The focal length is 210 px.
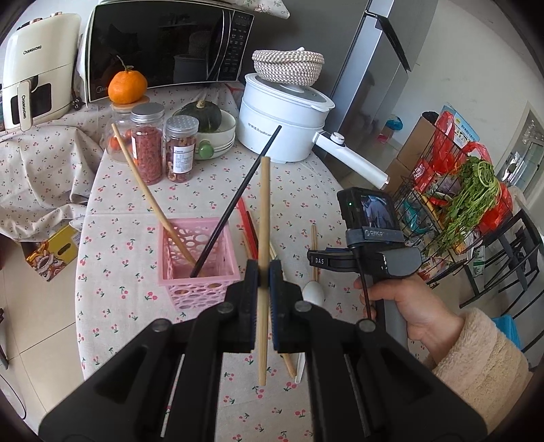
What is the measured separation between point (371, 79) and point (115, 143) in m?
0.76

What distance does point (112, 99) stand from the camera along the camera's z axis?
0.28 m

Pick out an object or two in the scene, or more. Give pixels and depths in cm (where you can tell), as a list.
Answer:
- black chopstick [234, 200]: 21.9 cm
- squash [210, 125]: 40.9 cm
- pink perforated basket [195, 271]: 22.4 cm
- wooden chopstick [263, 218]
- microwave [163, 44]
- white electric pot [282, 118]: 42.0 cm

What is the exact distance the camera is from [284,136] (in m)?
0.45

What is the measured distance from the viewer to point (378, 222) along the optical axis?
216mm

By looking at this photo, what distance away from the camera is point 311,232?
0.39 metres

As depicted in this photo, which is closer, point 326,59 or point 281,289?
point 281,289

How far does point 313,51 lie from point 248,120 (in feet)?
1.23

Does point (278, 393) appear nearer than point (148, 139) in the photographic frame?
Yes

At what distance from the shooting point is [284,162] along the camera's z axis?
1.714ft

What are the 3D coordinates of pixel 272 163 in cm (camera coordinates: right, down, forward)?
(2.4, -12.7, 51.6)

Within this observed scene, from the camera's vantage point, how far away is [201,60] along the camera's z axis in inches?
17.35

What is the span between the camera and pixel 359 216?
0.21 m

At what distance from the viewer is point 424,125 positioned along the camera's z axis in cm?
76.9

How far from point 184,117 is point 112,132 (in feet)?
0.57

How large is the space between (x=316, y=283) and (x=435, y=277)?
0.40 meters

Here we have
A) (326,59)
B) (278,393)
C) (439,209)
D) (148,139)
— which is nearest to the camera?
(278,393)

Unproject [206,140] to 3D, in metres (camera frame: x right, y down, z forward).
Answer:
(-0.113, -0.149, 0.393)
